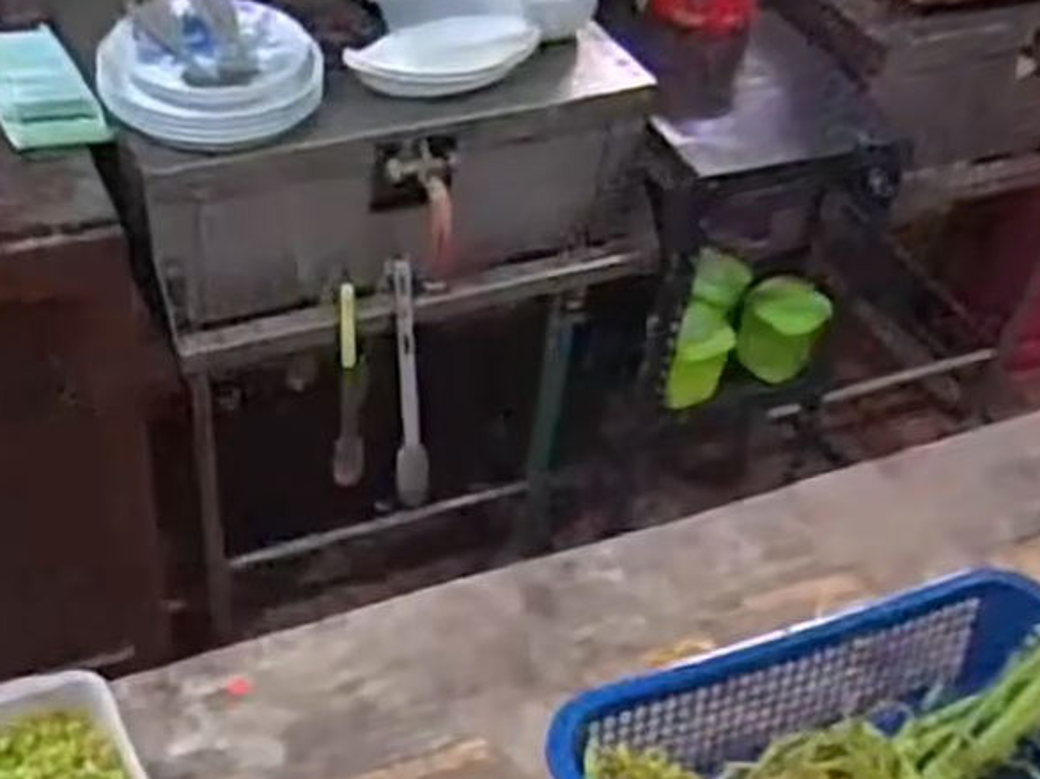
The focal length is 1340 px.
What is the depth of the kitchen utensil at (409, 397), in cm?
149.4
